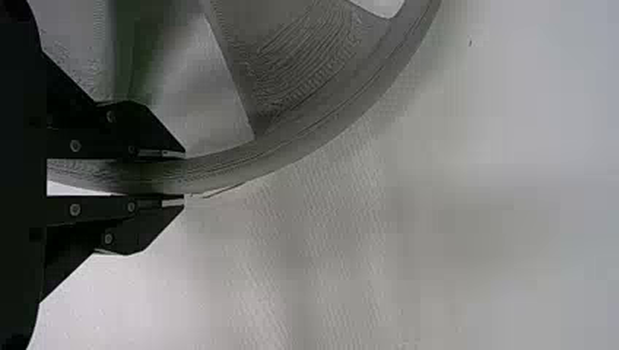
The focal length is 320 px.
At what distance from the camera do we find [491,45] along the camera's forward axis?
0.19 metres

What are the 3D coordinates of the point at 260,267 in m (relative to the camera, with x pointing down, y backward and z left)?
(0.053, -0.184, 0.030)

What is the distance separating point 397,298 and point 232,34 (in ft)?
0.58

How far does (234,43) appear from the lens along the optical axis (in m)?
0.17

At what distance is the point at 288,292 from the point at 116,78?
0.15 metres

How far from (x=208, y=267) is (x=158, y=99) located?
0.10 metres

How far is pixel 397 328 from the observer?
18.6 cm

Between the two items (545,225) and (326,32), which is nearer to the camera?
(326,32)

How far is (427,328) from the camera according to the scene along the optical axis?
0.19 meters

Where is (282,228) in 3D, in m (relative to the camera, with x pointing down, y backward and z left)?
(0.029, -0.185, 0.017)

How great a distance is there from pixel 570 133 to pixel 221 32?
212 mm

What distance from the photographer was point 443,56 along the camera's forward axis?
0.614 feet

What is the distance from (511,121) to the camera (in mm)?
187

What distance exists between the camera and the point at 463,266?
186 mm

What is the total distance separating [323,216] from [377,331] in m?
0.08

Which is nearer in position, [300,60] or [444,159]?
[300,60]

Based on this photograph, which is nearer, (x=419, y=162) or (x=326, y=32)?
(x=326, y=32)

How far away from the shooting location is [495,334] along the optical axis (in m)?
0.19

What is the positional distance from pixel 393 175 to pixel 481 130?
2.33 inches

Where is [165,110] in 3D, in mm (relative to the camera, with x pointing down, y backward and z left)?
(-39, -180, 83)

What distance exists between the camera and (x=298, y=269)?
0.18 m
